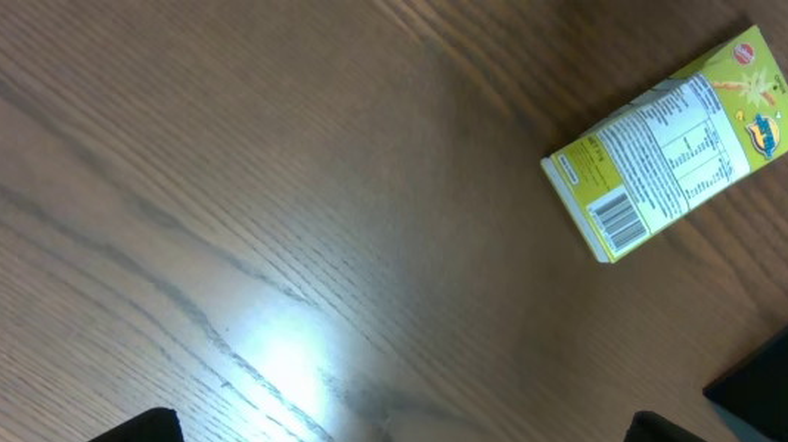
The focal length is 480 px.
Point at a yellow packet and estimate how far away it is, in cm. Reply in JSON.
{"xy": [714, 123], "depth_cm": 28.7}
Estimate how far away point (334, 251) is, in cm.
32.7
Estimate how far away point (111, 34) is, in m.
0.308
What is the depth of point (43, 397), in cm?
33.9
